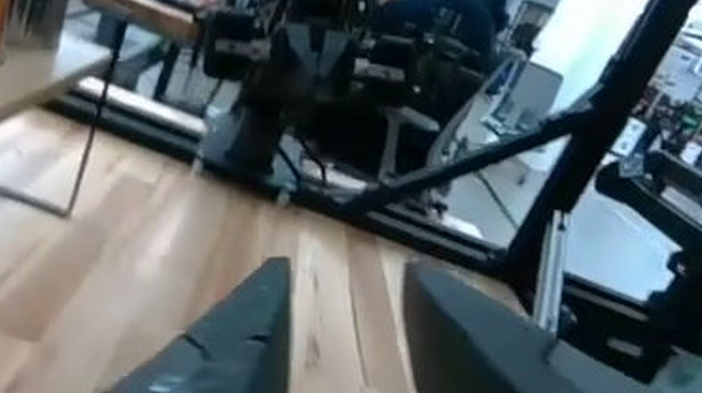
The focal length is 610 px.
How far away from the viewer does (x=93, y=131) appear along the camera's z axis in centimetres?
71.1

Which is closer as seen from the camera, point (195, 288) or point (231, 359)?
point (231, 359)

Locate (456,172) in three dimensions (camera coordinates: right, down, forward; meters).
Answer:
(0.125, -0.029, 0.752)

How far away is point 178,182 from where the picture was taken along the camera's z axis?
0.715 m

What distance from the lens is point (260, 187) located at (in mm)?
778

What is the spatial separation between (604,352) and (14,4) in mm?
805

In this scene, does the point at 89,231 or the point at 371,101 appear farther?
the point at 371,101

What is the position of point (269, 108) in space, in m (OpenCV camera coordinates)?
(-0.100, -0.107, 0.737)

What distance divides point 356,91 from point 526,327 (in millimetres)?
525

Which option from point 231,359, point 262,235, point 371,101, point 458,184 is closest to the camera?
point 231,359

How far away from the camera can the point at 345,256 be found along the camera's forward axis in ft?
2.362

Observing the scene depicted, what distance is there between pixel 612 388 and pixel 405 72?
538 millimetres

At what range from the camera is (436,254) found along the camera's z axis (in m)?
0.821

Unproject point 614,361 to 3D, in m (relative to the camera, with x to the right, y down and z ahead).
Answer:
(0.351, 0.223, 0.857)

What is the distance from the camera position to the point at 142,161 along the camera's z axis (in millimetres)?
722

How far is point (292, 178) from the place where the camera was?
79.8cm

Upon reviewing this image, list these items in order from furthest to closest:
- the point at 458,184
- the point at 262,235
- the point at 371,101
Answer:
the point at 458,184
the point at 262,235
the point at 371,101

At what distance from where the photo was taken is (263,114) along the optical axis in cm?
73.5

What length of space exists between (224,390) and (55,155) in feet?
2.153

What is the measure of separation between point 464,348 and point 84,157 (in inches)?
26.15

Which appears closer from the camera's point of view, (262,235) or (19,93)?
(19,93)

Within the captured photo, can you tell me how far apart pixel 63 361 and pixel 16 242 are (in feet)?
0.463

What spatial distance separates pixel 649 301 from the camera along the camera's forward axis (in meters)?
0.888
